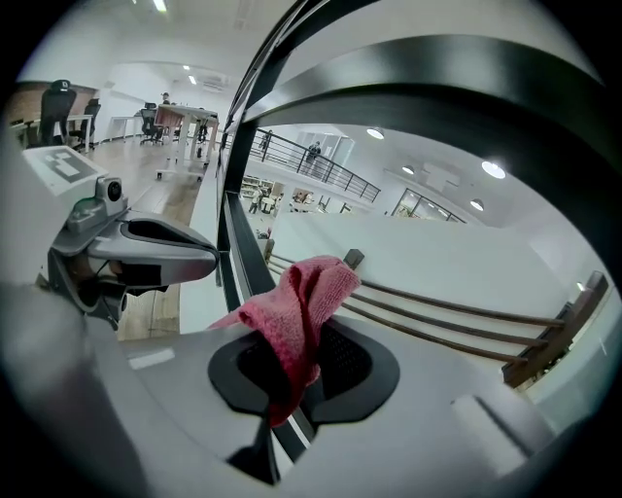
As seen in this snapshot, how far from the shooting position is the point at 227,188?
0.293 metres

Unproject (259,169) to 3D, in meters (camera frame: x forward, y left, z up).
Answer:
(3.611, 1.367, 1.956)

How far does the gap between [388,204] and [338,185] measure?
280.5 centimetres

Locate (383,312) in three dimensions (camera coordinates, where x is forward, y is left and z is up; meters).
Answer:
(1.296, -0.726, -0.705)

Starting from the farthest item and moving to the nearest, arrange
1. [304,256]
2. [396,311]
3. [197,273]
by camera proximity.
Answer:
1. [304,256]
2. [396,311]
3. [197,273]

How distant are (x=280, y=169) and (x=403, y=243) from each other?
12.379ft

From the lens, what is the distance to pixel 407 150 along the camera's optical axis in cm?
432.4

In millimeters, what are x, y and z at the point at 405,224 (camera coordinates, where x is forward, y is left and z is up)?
(1217, -881, 167)

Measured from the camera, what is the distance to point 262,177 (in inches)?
149.60

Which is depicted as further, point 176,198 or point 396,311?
point 396,311

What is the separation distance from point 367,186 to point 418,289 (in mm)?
6251

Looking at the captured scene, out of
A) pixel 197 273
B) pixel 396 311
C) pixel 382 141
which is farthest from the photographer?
pixel 382 141

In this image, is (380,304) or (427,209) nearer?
(380,304)

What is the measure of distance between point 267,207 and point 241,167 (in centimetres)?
789.7

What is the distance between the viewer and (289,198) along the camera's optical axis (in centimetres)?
474.9

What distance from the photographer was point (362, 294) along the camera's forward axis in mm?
1503

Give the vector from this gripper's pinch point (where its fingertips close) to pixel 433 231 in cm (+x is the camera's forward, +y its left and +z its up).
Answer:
(91.4, -104.4, 14.7)

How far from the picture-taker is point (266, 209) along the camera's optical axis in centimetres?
771.1

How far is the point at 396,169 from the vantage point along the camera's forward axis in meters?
5.695

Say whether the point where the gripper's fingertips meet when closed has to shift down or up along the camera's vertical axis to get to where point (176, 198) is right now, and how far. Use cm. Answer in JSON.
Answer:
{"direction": "up", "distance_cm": 38.9}

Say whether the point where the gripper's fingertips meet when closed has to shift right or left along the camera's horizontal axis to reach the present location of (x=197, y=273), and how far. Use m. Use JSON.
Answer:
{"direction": "left", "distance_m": 0.087}

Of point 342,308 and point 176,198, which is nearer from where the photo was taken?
point 176,198

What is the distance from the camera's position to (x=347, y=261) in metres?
1.605

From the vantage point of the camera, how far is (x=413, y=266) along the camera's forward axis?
1.138m

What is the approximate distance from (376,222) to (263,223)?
5.803m

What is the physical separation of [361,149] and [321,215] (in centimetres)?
454.6

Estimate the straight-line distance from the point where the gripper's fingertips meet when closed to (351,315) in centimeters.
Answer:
175.3
